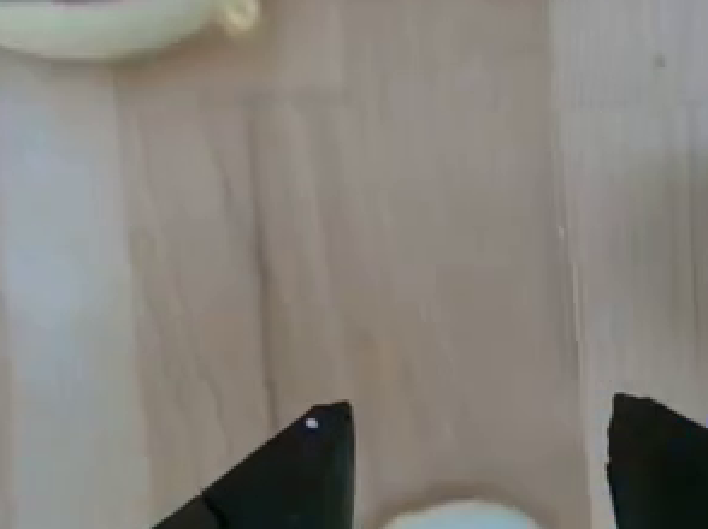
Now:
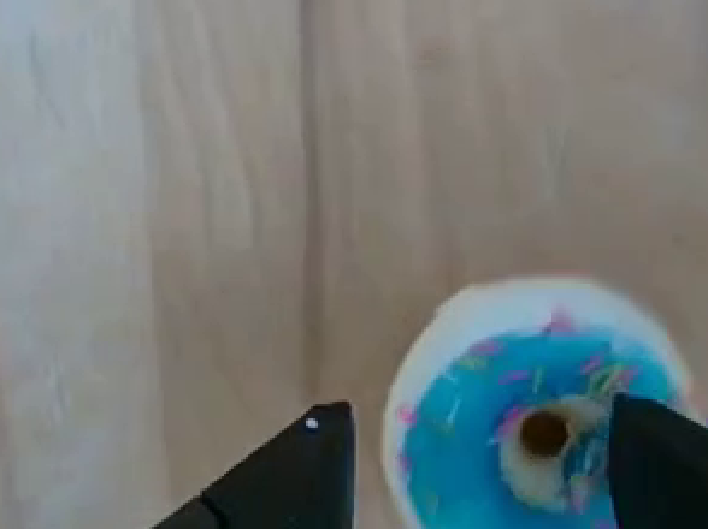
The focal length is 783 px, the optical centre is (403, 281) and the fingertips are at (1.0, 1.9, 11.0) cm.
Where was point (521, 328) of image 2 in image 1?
out of view
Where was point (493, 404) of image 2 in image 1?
out of view
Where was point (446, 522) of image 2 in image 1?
out of view
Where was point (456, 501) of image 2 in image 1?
out of view
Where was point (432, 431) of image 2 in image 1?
out of view
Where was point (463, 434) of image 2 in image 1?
out of view
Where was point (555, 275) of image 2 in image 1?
[464, 499]
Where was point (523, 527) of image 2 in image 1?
out of view
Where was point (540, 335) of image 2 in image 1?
out of view
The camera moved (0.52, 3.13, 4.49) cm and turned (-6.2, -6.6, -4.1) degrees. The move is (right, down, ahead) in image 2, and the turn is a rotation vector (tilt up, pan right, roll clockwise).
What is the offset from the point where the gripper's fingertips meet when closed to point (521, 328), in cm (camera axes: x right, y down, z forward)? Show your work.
Same point in image 1: out of view, so can't triangulate
Estimated depth: about 11.3 cm
Right of the camera = (x - centre x) * depth / focal length = (521 - 403) * 11.3 / 783 = 1.7 cm
Down from the camera = (y - centre y) * depth / focal length = (328 - 281) * 11.3 / 783 = 0.7 cm
From the fingertips = (right, down, depth) - fingertips = (1.7, 0.7, 11.3) - (1.0, 1.9, 11.0) = (0.7, -1.2, 0.3) cm
Between the fingers? maybe
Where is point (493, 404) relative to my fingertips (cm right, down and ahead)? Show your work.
Same point in image 1: out of view, so can't triangulate
Estimated depth: about 11.3 cm
Right of the camera = (x - centre x) * depth / focal length = (493 - 403) * 11.3 / 783 = 1.3 cm
Down from the camera = (y - centre y) * depth / focal length = (404 - 281) * 11.3 / 783 = 1.8 cm
From the fingertips = (right, down, depth) - fingertips = (1.3, 1.8, 11.3) - (1.0, 1.9, 11.0) = (0.3, -0.1, 0.3) cm
Between the fingers? yes
